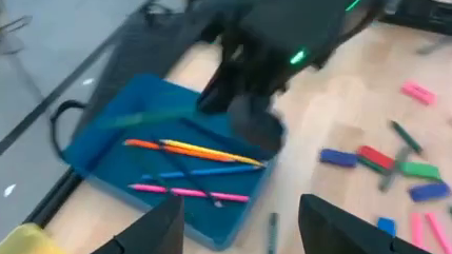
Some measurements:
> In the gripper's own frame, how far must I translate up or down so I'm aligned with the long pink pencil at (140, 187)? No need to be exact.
15 cm down
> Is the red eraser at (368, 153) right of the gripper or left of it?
right
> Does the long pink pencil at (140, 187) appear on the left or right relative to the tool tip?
left
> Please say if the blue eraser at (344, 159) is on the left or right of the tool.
right
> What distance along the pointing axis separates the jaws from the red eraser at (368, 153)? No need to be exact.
36 cm
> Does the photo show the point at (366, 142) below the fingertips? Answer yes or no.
no
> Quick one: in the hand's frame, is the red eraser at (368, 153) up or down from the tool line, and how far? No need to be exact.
11 cm down
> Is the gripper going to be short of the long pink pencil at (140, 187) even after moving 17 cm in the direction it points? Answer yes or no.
yes
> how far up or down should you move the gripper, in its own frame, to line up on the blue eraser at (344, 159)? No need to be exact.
12 cm down
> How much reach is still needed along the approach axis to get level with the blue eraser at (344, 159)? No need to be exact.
36 cm
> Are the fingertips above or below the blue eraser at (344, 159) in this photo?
below
